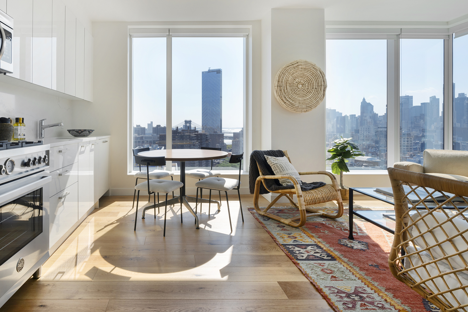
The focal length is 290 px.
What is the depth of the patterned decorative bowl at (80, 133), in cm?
372.3
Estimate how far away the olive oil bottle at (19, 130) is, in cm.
247.3
